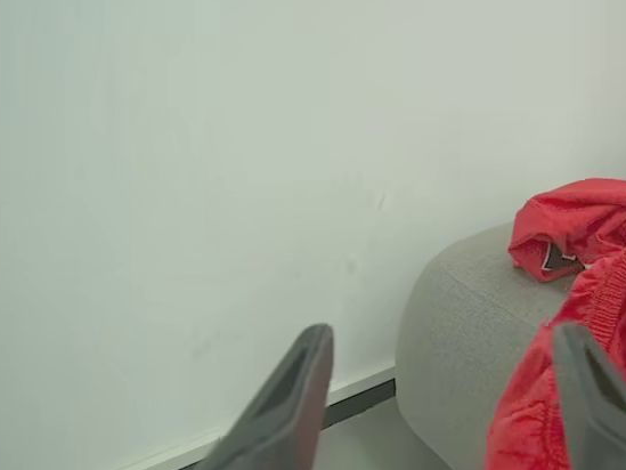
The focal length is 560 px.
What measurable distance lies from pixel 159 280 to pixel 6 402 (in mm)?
184

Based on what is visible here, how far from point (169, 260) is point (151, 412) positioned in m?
0.185

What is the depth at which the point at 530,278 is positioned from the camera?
20.61 inches

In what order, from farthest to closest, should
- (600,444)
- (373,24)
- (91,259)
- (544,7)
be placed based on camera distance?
(544,7), (373,24), (91,259), (600,444)

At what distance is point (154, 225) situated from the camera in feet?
1.971

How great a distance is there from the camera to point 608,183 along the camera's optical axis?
47.9 cm

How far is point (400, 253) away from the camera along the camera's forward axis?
0.767 meters

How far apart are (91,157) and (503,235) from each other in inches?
16.70

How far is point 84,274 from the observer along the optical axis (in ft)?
1.913

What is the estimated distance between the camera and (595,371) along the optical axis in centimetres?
8.9

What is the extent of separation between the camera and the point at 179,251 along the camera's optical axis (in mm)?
621

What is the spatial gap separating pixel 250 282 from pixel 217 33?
26.0cm

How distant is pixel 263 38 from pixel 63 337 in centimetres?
35.4

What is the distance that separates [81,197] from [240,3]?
0.232m

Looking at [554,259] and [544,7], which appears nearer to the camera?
[554,259]

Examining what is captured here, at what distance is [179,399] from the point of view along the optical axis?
675 millimetres

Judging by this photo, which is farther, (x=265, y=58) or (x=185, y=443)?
(x=185, y=443)

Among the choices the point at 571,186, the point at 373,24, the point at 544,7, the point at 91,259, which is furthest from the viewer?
the point at 544,7

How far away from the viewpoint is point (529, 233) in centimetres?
47.4

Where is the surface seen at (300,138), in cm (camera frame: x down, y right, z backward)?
(-10.5, -0.9, -64.3)

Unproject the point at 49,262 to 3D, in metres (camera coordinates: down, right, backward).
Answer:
(0.028, -0.237, -0.566)

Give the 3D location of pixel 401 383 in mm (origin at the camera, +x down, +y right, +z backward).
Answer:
(176, 105, -639)

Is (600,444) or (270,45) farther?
(270,45)
